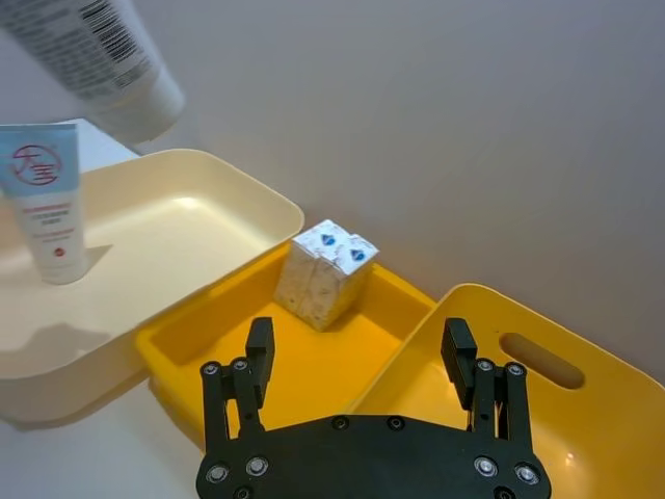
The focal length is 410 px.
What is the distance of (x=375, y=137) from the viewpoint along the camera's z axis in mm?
411

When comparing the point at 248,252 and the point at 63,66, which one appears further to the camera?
the point at 248,252

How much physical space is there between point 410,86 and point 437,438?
325mm

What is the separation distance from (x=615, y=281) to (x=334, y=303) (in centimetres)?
24.8

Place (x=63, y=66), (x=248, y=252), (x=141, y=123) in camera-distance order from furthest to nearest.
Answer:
1. (x=248, y=252)
2. (x=141, y=123)
3. (x=63, y=66)

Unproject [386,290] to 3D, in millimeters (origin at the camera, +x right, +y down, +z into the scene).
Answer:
(57, 45, 453)

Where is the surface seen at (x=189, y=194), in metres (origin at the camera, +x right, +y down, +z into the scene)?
(-0.213, -0.081, 0.601)

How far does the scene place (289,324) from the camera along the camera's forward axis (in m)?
0.458

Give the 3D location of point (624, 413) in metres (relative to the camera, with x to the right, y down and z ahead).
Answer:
(0.253, 0.142, 0.352)

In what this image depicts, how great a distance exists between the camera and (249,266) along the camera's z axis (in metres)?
0.420

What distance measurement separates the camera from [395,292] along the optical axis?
44.6 centimetres

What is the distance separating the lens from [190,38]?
51.1cm

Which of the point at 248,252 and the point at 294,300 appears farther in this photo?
the point at 248,252

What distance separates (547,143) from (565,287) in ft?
0.416

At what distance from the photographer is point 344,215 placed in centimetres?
47.7

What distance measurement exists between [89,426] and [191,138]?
40.3cm

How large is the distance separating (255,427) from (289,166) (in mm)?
404

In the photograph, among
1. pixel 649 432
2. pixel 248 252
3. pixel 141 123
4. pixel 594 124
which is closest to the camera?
pixel 141 123

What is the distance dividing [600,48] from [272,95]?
0.321 metres

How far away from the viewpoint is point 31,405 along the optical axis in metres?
0.308

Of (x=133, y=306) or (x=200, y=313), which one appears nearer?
(x=200, y=313)

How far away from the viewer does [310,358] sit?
43.1 centimetres

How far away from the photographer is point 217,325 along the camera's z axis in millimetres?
410
